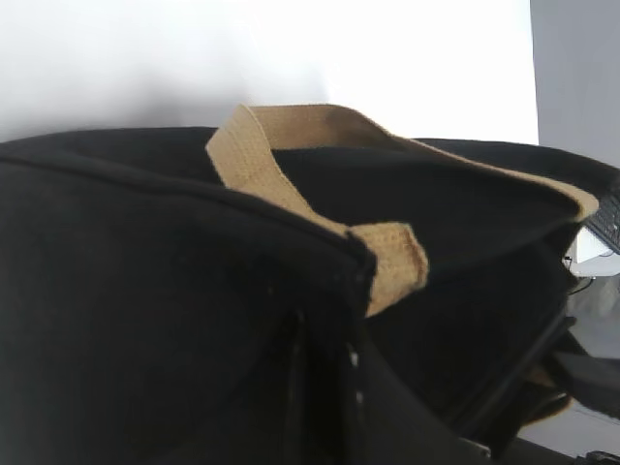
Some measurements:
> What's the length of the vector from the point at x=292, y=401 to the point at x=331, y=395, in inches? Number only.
0.4
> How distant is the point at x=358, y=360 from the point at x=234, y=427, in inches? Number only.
1.1
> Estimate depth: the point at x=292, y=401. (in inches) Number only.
3.0
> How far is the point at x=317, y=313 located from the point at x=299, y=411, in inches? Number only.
0.9
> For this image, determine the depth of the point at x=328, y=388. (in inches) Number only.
3.3
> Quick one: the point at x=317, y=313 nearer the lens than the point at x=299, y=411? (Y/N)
N
